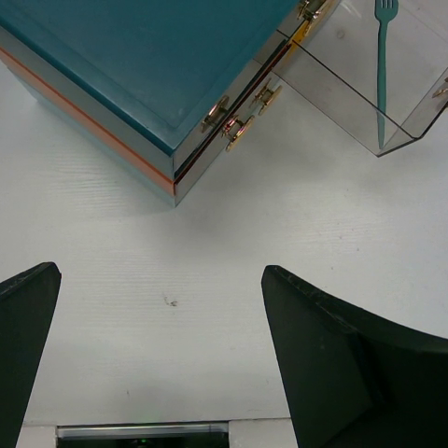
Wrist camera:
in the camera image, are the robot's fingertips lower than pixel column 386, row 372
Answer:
no
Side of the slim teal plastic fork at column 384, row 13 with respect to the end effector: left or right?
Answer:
right
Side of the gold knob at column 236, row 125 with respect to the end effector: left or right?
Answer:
right
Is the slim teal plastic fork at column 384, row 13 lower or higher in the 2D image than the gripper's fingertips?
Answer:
higher
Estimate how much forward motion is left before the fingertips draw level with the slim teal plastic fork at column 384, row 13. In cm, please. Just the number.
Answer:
33
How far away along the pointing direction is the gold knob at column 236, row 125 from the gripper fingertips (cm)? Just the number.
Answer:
20
